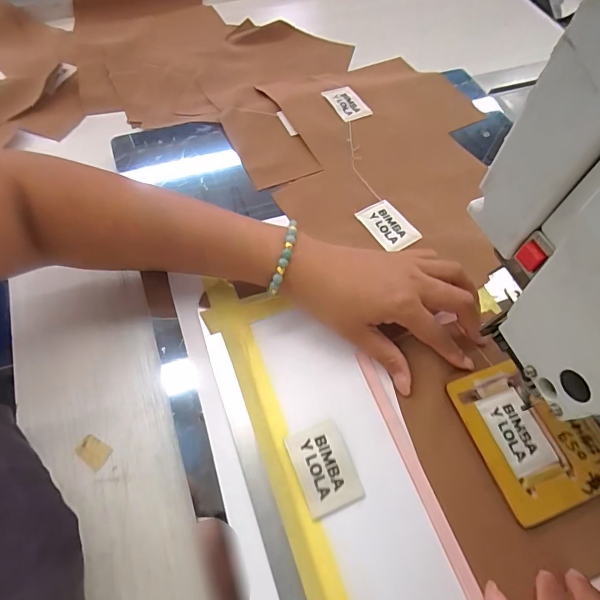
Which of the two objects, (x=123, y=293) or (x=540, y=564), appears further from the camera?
(x=123, y=293)

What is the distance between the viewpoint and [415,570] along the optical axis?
26.0cm

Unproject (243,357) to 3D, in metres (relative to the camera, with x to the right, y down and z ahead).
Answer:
(-0.045, 0.046, 0.324)

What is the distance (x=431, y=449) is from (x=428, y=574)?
78mm

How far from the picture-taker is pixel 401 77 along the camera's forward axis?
535 mm

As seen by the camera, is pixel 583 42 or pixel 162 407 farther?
pixel 162 407

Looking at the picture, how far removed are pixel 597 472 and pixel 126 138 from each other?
519 mm

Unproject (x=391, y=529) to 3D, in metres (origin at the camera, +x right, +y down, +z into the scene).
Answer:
(0.061, 0.153, 0.273)

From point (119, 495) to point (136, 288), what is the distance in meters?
0.174

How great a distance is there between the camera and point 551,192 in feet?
0.645

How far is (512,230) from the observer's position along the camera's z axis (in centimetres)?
22.6

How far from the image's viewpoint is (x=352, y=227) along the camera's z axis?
0.407 meters

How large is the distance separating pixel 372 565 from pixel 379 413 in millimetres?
99

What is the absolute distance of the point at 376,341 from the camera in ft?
1.033

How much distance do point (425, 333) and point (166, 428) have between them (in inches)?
8.46

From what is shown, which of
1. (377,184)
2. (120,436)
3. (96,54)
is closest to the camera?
(120,436)

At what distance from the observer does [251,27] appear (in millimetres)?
586

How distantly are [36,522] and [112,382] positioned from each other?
0.141m

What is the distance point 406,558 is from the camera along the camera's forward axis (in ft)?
0.868

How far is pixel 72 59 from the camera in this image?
53.7 centimetres

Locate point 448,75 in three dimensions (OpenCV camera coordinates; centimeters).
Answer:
(19.9, -30.1, 54.9)

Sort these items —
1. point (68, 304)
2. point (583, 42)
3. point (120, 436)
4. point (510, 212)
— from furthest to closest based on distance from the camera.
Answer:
point (68, 304), point (120, 436), point (510, 212), point (583, 42)

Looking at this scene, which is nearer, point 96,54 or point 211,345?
point 211,345
